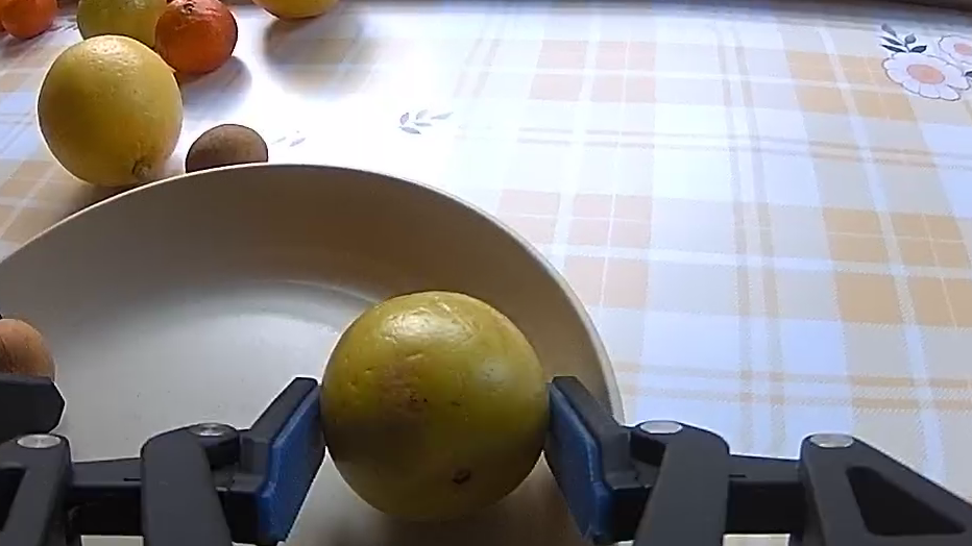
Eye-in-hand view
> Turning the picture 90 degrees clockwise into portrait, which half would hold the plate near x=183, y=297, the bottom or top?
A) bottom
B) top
B) top
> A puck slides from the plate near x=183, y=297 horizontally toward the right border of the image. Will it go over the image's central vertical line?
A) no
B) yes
B) yes
